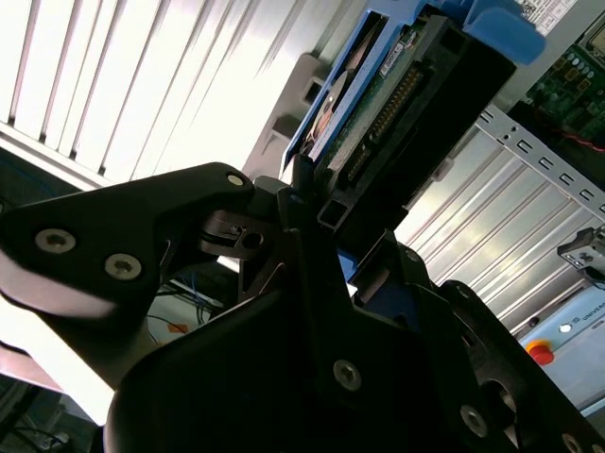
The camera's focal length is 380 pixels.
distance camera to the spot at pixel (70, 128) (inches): 18.3
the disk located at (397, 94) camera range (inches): 4.3
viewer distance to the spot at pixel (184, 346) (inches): 2.6
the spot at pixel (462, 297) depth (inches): 4.7
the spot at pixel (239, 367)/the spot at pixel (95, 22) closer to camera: spot at pixel (239, 367)
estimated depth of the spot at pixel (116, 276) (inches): 2.7
